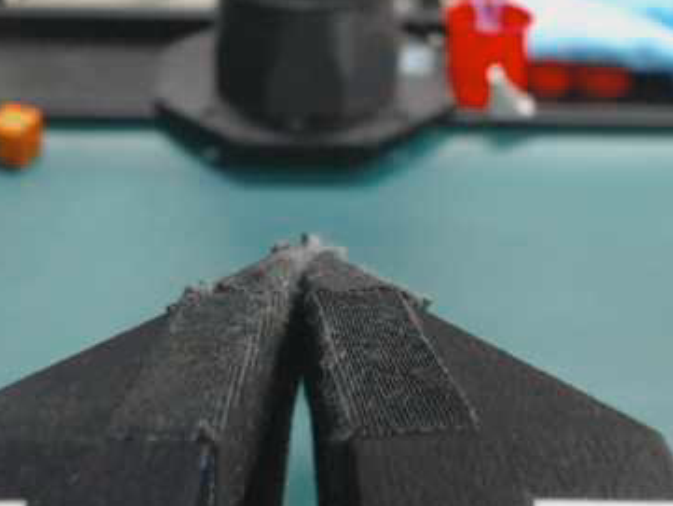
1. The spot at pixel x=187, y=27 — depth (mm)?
Around 982 millimetres.
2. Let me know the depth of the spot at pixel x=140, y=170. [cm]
Depth: 78.7 centimetres.
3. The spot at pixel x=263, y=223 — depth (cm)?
The spot at pixel x=263, y=223 sits about 73.2 centimetres away.
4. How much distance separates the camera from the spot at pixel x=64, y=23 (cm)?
Roughly 98.1 centimetres.
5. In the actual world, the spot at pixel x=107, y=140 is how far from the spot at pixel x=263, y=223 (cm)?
Approximately 16.2 centimetres.
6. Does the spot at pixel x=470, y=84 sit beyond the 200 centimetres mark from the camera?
No.
